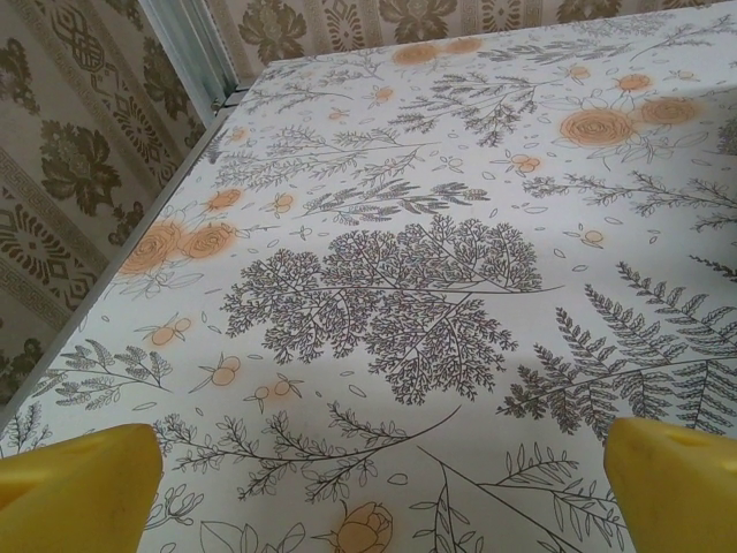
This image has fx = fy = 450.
| Euclidean distance the spot at pixel [13, 345] to the bare cloth at [403, 288] | 26.0 centimeters |
| Euclidean distance the spot at pixel [713, 460] to the spot at pixel [532, 275] | 13.7 centimeters |
| Euclidean distance the spot at pixel [228, 160] to the spot at pixel [55, 472] | 28.7 centimeters |
| Euclidean distance the spot at pixel [299, 101] to the spot at pixel [466, 452] | 30.7 centimeters |
| range to the bare cloth at [403, 288] | 21.4 centimeters |
| the spot at pixel [55, 472] depth (from camera) | 7.0 centimeters |
| proximity winner the spot at pixel [299, 101] vs the spot at pixel [532, 275] | the spot at pixel [532, 275] |
| distance from camera to the spot at pixel [228, 160] | 32.7 centimeters |
